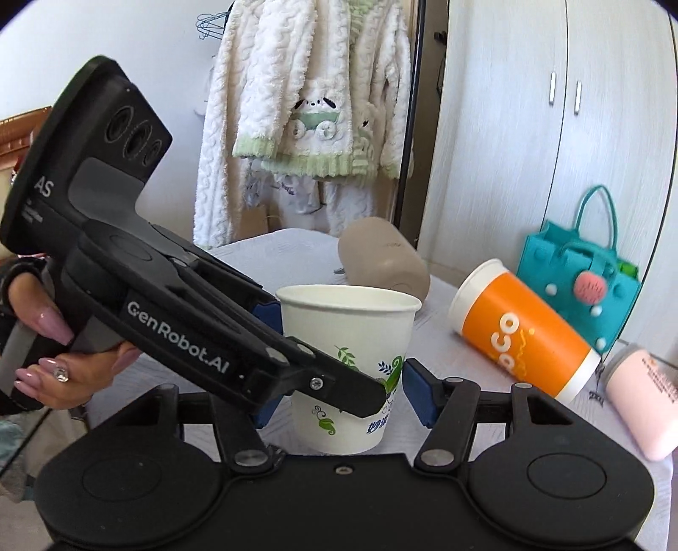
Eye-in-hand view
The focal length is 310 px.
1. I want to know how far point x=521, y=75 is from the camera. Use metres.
~0.575 metres
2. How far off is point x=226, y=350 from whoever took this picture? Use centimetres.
~8.2 centimetres
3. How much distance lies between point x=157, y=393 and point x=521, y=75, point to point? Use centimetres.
~94.7 centimetres
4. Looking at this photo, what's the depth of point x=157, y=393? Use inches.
~3.1 inches
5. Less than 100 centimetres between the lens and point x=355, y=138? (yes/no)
yes
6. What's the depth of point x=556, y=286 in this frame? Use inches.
~22.4 inches
